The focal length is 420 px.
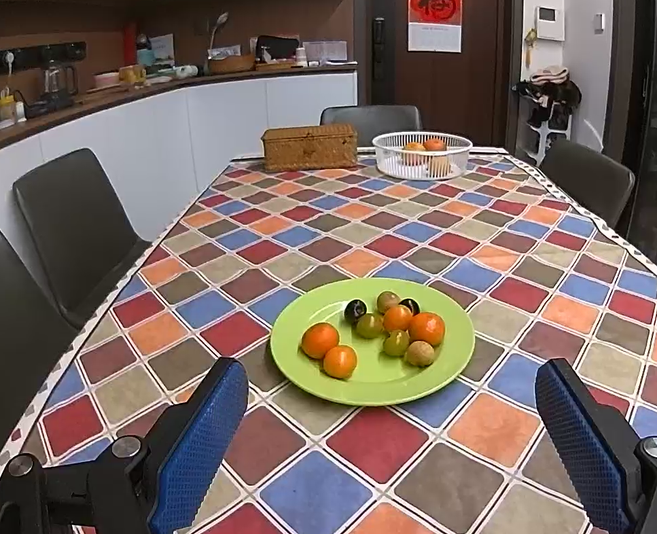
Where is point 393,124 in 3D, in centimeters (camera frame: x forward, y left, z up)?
(141.0, -22.3, 50.5)

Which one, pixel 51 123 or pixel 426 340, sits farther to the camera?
pixel 51 123

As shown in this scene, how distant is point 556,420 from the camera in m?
0.096

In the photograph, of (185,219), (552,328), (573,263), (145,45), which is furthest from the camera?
(145,45)

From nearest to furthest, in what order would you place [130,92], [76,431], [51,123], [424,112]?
[76,431]
[51,123]
[130,92]
[424,112]

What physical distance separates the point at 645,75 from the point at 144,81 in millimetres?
2563

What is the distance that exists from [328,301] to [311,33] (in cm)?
204.6

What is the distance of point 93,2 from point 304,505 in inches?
86.18

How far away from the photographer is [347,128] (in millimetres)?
1144

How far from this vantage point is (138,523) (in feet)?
0.210

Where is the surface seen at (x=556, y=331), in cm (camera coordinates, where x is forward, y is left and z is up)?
(44.3, -27.0, -8.0)

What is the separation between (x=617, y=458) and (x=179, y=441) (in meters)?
0.098

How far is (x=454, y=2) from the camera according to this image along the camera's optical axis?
6.839ft

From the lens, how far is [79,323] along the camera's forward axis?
935mm

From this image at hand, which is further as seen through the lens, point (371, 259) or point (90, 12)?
point (90, 12)

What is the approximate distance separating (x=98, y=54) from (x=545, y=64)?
8.270ft

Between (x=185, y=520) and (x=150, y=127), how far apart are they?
1.815m

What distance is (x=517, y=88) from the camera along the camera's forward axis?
209.4cm

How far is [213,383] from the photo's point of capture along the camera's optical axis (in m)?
0.112

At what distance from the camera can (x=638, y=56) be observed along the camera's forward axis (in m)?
1.397

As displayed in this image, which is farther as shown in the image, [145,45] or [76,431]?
[145,45]

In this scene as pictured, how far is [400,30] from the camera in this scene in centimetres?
219.7

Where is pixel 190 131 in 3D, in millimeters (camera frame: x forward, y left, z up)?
(2054, 748, 700)
